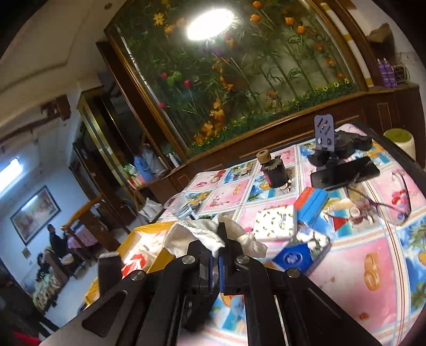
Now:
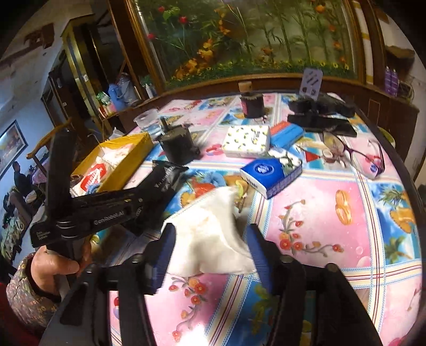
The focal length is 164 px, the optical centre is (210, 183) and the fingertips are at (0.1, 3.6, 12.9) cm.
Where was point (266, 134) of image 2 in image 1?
[292, 215]
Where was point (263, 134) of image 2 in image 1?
[289, 216]
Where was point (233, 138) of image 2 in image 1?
[261, 225]
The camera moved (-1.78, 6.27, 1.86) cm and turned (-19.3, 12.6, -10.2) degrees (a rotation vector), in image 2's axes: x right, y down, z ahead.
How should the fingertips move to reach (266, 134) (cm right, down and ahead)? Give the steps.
In image 1: (292, 215)
Lens distortion: too large to triangulate
Depth by eye ≈ 23.9 cm
Right of the camera ≈ 8.9 cm
Down from the camera ≈ -7.8 cm
Offset = (right, down, depth) - fingertips = (8.9, -7.8, 23.9) - (0.1, 3.6, 12.9) = (8.8, -11.4, 11.0) cm
Is that point where the fingertips would close? no
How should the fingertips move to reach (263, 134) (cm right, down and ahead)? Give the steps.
In image 1: (289, 216)
Lens distortion: too large to triangulate
Depth by eye ≈ 24.1 cm
Right of the camera ≈ 8.4 cm
Down from the camera ≈ -7.8 cm
Offset = (right, down, depth) - fingertips = (8.4, -7.8, 24.1) - (0.1, 3.6, 12.9) = (8.3, -11.4, 11.2) cm
Is that point where the fingertips would close? no
